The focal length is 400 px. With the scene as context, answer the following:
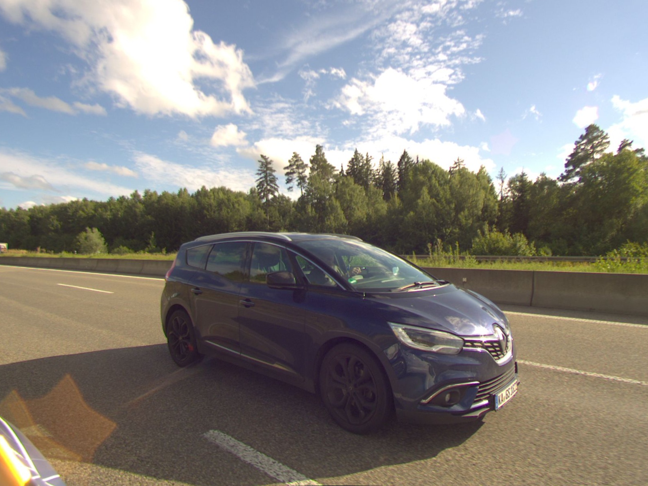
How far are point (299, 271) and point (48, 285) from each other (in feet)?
52.1

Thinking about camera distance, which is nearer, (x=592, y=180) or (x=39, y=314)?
(x=39, y=314)

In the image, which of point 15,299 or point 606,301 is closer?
point 606,301

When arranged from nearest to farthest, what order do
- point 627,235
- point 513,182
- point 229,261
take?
1. point 229,261
2. point 627,235
3. point 513,182

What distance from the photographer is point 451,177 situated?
6414 centimetres

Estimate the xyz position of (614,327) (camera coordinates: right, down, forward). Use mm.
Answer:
(5122, 1439, 6935)

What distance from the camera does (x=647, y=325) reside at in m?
6.77

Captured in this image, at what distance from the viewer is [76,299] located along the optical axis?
12.3 m

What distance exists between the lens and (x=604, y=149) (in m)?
53.1

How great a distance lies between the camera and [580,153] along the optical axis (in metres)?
55.6

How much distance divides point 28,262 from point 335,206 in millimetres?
47392

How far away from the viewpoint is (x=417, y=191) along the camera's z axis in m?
66.3

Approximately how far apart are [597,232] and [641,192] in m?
9.08

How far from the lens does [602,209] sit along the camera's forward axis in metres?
48.2

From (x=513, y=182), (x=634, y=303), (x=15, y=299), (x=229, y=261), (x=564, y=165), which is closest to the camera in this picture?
(x=229, y=261)

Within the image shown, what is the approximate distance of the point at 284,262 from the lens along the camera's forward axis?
6159 millimetres

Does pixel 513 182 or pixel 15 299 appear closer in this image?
pixel 15 299

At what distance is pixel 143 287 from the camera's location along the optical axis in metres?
15.5

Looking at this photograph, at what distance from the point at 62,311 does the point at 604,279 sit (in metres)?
12.4

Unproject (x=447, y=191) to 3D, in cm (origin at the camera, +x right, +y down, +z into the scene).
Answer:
(1865, -750, 6007)

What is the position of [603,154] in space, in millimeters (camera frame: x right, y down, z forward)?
(35005, -10804, 49225)

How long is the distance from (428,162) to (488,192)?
40.5 feet

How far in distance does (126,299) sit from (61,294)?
3406mm
